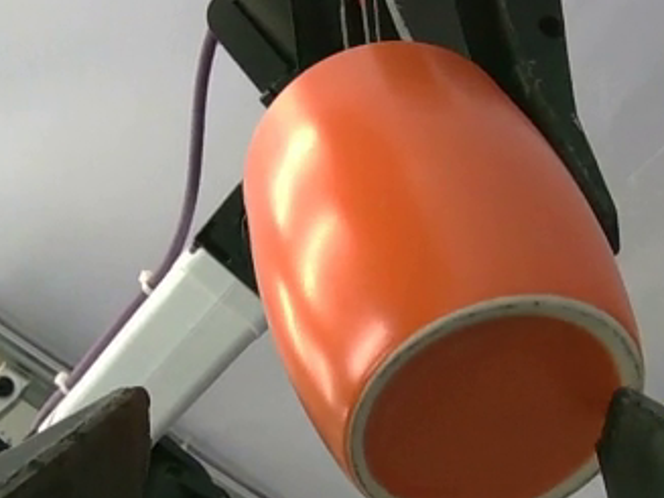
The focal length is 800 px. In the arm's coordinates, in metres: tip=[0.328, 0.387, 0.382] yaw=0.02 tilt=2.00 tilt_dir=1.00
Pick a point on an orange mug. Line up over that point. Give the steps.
Orange mug: at (447, 309)
Where the gripper would land: (368, 400)
Offset right in the picture ≈ 0.024 m
Offset up in the picture ≈ -0.017 m (measured in the arm's xy plane; from this camera angle, the point appears above the landing spot)
Picture right, in the arm's axes = (cos(yaw), sin(yaw)) = (cos(0.02), sin(0.02)) = (1.000, 0.020)
Picture up, in the arm's axes = (-sin(yaw), cos(yaw)) = (-0.020, 1.000)
Move = offset right * picture right + offset up * picture up = 0.024 * (1.000, 0.020) + (-0.017) * (-0.020, 1.000) = (0.024, -0.017) m
Goal = tip + move = (0.328, 0.387) + (0.024, -0.017) = (0.352, 0.370) m
Distance to move = sqrt(0.024^2 + (-0.017)^2) = 0.029 m
Lined up already (within 0.02 m)? 0.029 >= 0.02, so no
